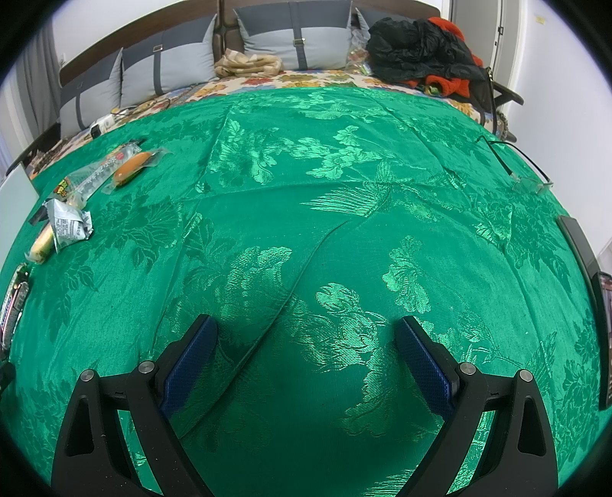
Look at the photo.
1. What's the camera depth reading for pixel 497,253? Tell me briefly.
About 5.6 inches.
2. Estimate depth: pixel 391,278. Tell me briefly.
Somewhere near 5.3 inches.
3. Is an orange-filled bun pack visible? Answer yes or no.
Yes.
